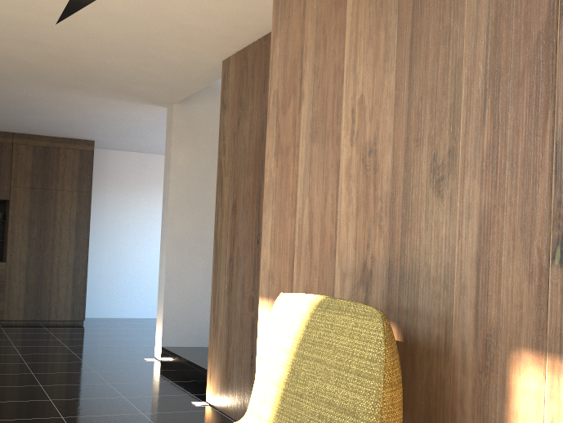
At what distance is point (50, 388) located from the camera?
229 inches

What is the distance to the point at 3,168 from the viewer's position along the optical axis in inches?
394

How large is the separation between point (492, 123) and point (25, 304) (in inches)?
371

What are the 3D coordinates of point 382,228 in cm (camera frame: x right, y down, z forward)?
(29, 5, 213)

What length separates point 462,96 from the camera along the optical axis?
6.06 feet

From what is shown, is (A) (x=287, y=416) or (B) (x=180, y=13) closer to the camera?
(A) (x=287, y=416)

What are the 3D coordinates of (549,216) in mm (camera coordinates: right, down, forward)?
(568, 11, 1567)

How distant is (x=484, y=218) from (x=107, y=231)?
10285 millimetres

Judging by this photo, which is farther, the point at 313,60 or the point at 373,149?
the point at 313,60

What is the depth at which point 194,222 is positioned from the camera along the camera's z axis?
7634mm

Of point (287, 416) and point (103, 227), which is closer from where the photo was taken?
point (287, 416)

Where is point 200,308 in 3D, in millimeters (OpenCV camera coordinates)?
(-857, 1030, 7621)

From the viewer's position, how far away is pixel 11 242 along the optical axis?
32.9ft

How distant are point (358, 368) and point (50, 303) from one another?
9.25m

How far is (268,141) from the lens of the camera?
289 cm

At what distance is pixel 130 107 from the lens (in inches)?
310

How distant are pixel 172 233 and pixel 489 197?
6.05m

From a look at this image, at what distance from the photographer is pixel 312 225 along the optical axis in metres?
2.52

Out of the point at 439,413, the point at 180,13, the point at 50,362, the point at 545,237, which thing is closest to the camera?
the point at 545,237

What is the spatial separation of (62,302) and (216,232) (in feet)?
18.0

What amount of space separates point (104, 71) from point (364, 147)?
4517 mm

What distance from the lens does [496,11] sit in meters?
1.76

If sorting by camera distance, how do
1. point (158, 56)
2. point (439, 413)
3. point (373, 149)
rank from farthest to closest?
1. point (158, 56)
2. point (373, 149)
3. point (439, 413)
